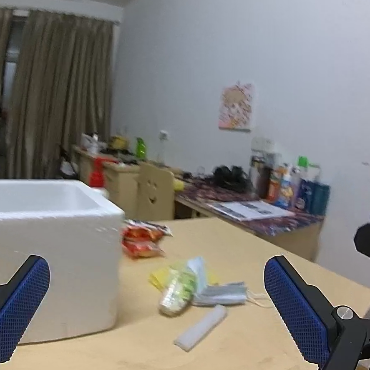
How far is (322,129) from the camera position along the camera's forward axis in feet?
3.700

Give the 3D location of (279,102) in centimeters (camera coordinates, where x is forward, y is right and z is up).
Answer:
(133.4, 54.1, 45.9)

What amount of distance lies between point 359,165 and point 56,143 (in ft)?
11.444

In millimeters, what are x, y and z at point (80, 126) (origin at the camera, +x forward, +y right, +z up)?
(3438, -1497, 851)

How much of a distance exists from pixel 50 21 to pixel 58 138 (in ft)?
5.893

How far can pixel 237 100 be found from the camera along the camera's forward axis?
1.593 meters

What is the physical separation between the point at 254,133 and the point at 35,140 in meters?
2.924

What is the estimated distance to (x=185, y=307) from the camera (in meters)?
0.356

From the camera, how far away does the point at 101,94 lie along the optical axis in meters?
3.485

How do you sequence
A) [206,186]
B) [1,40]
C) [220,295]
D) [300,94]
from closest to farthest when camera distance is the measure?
[220,295] < [300,94] < [206,186] < [1,40]

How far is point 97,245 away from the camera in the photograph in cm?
24.5

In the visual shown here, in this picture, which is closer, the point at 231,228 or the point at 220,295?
the point at 220,295

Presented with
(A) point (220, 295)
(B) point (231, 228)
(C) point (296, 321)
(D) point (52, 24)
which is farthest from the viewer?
(D) point (52, 24)

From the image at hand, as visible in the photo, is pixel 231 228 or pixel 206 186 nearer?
pixel 231 228

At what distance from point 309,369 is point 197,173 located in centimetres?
168.8

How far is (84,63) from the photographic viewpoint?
10.660ft

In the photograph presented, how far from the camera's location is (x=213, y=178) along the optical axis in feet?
5.160

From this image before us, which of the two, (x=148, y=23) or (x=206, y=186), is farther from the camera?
(x=148, y=23)

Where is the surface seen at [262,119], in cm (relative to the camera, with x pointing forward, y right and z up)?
(143.7, 46.6, 38.4)

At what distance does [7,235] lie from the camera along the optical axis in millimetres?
185

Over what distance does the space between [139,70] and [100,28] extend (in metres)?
1.349

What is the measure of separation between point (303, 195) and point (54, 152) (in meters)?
3.222

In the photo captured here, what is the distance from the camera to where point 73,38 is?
3.057m
